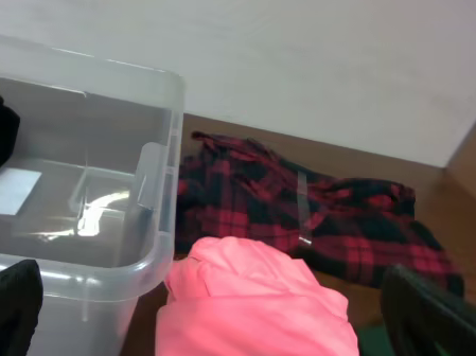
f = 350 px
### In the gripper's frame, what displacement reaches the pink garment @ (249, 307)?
2.8 centimeters right, 12.6 centimeters down, 11.0 centimeters forward

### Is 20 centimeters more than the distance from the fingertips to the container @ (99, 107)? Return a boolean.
False

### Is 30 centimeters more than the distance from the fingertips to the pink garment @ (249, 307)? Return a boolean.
True

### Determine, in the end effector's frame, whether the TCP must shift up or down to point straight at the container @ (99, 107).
Down

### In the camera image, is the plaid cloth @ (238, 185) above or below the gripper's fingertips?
Above

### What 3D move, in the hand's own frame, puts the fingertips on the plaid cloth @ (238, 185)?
2.9 centimeters right, 10.6 centimeters down, 25.9 centimeters forward

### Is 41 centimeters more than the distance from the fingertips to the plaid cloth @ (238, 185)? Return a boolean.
True

